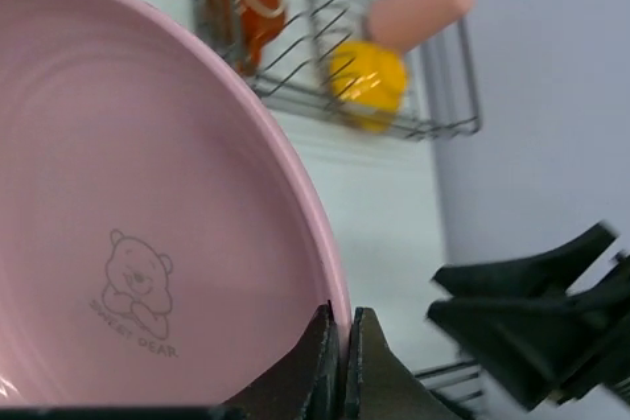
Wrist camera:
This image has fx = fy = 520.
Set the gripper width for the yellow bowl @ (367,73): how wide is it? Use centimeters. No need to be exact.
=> That'd be about 10 centimeters.
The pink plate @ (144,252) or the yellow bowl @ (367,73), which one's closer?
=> The pink plate is closer.
